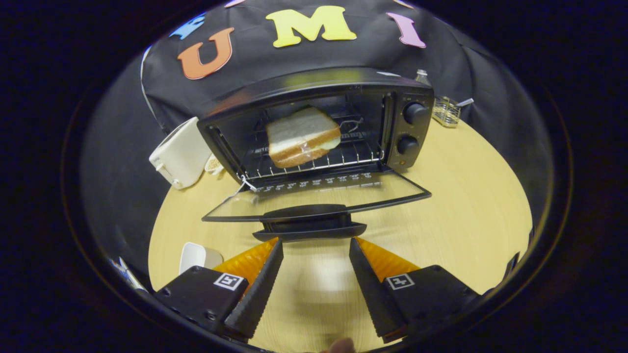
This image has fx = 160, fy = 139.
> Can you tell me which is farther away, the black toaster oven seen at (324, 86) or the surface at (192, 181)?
surface at (192, 181)
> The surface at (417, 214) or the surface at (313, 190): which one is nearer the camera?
surface at (417, 214)
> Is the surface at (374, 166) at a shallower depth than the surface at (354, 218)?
no
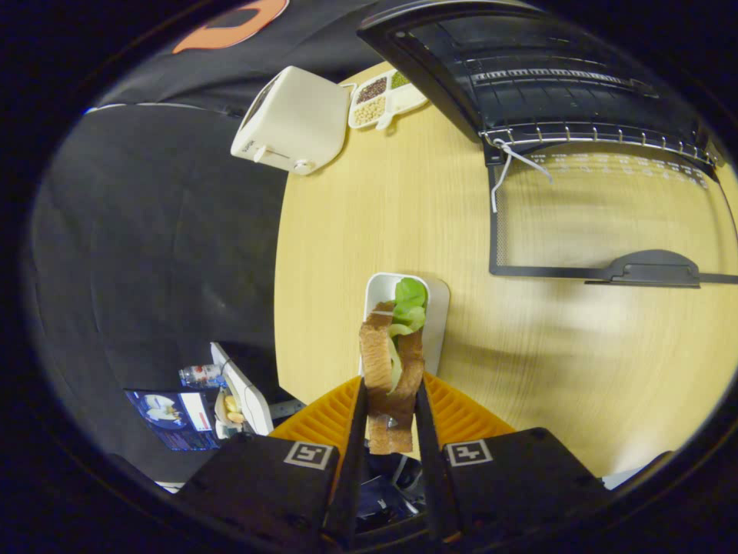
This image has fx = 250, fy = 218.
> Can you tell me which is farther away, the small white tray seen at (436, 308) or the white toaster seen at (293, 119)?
white toaster
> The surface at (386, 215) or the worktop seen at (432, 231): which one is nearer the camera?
worktop seen at (432, 231)
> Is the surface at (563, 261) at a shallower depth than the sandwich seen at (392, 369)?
no
